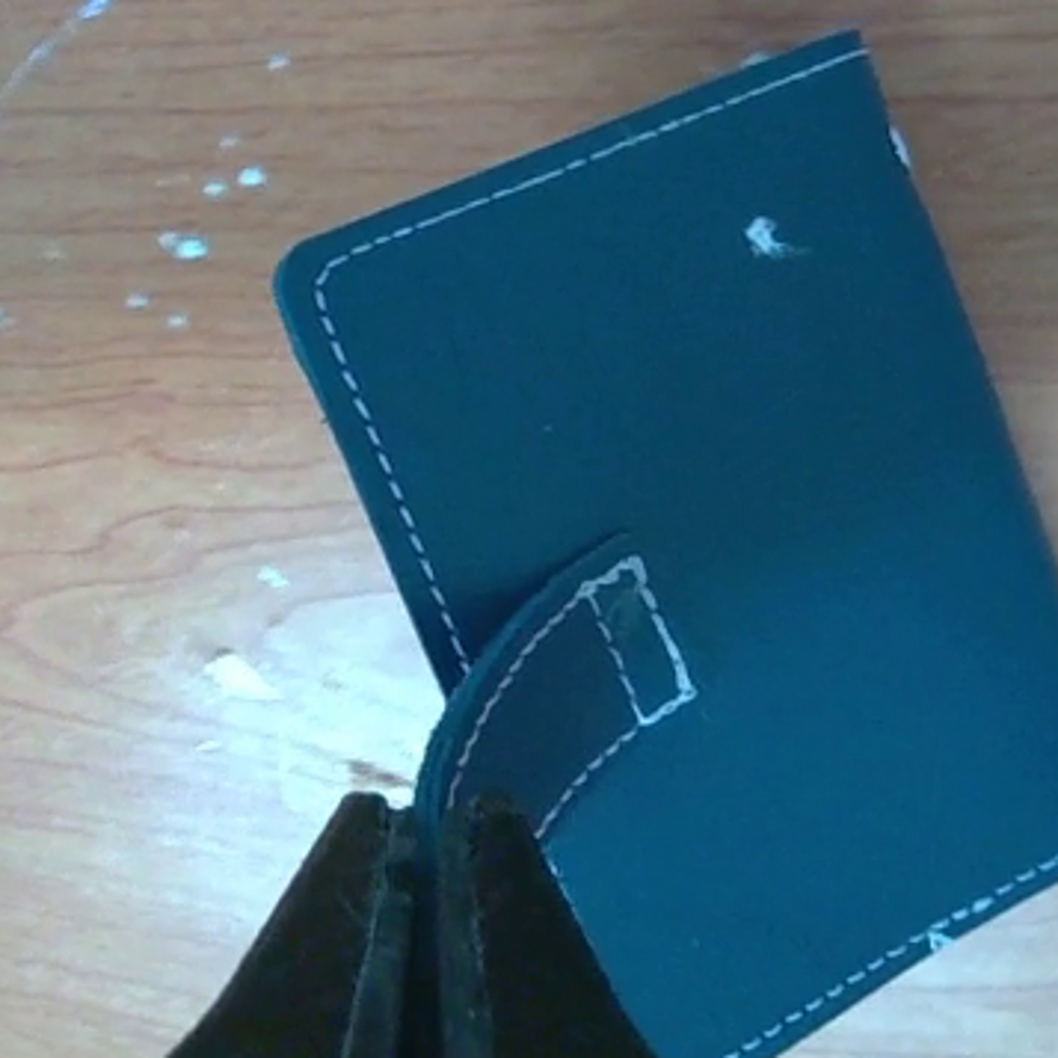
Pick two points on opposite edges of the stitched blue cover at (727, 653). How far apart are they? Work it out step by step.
Physical span ≈ 10.3 cm
Edges: (537, 151), (857, 996)
Span in the image = sqrt((857 - 537)^2 + (996 - 151)^2) = 904 px
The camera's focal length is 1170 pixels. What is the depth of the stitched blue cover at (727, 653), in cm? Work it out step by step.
Distance from the camera = focal length * physical span / span in the image = 1170 * 10.3 / 904 = 13.3 cm
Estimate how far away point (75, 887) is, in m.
0.212
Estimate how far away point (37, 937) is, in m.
0.217
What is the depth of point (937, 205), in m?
0.148
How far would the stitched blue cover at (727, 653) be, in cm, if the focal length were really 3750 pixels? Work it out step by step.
Distance from the camera = focal length * physical span / span in the image = 3750 * 10.3 / 904 = 42.7 cm
